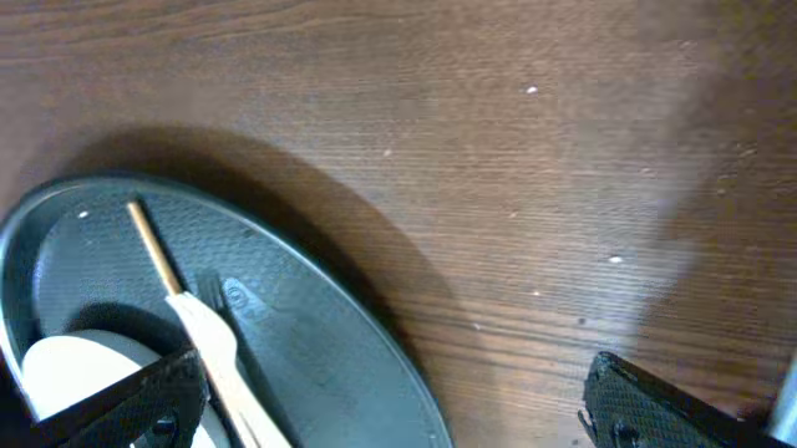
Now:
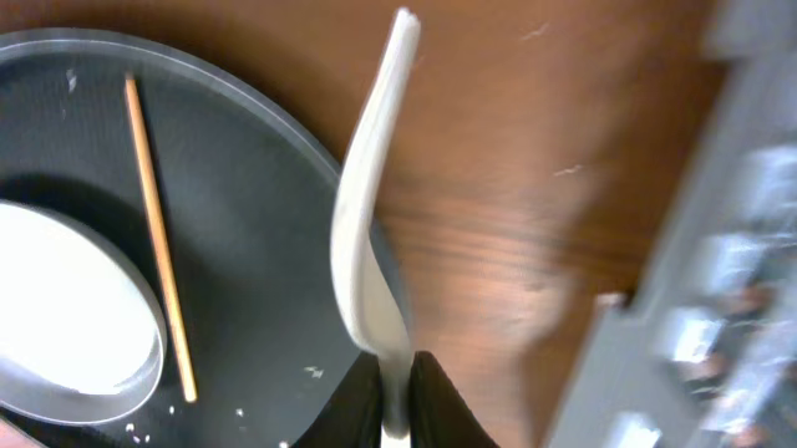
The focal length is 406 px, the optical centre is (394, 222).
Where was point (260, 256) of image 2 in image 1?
[275, 363]
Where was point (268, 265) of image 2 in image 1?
[283, 372]
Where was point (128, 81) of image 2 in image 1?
[130, 202]
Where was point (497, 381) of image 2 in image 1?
out of view
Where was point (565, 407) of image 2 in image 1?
out of view
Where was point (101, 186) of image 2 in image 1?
[132, 299]
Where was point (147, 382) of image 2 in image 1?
out of view
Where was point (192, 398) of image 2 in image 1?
out of view
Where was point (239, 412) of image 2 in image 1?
out of view
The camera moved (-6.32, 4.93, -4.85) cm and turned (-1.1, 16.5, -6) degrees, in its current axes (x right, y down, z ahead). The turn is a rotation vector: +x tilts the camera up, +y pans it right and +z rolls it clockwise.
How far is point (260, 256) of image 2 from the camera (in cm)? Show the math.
In image 1: (275, 363)
Lens distortion: small
Corrected for the turn = (275, 363) rotated by (1.1, -16.5, 6) degrees = (117, 353)
Shift in x = 117 − 260 = -143 px
Pixels from centre = 117 − 394 = -277 px
Depth = (focal length × move right − pixels from centre × move ahead) ÷ shift = (406 × (-6.32) − (-277) × (-4.85)) ÷ (-143) = (-2565.92 − 1343.45) ÷ (-143) = -3909.37 ÷ (-143) = 27.3 cm
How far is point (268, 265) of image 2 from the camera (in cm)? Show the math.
In image 1: (283, 372)
Lens distortion: small
Corrected for the turn = (283, 372) rotated by (1.1, -16.5, 6) degrees = (126, 363)
Shift in x = 126 − 268 = -142 px
Pixels from centre = 126 − 394 = -268 px
Depth = (focal length × move right − pixels from centre × move ahead) ÷ shift = (406 × (-6.32) − (-268) × (-4.85)) ÷ (-142) = (-2565.92 − 1299.8) ÷ (-142) = -3865.72 ÷ (-142) = 27.2 cm
